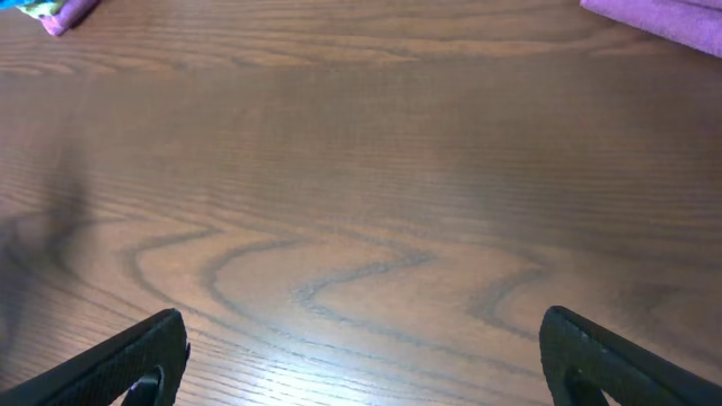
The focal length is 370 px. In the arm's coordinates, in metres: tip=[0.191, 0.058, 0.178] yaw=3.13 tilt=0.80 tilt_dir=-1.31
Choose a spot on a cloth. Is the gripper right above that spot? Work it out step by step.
Cloth: pixel (683, 21)
Where the gripper would land: (428, 330)
Error right in the image: about 0.196 m
Error up in the image: about 0.211 m
Image right, in the arm's axes = (cos(yaw), sin(yaw)) = (cos(3.13), sin(3.13)) = (-1.000, 0.012)
Image up, in the arm's axes = (-sin(yaw), cos(yaw)) = (-0.012, -1.000)
Move = error right * image right + error up * image up = 0.196 * (-1.000, 0.012) + 0.211 * (-0.012, -1.000) = (-0.199, -0.209) m
New position = tip + move = (0.191, 0.058) + (-0.199, -0.209) = (-0.008, -0.151) m
Length of the move = sqrt((-0.199)^2 + (-0.209)^2) = 0.289 m
Lined up (within 0.02 m)? 0.289 >= 0.02, so no
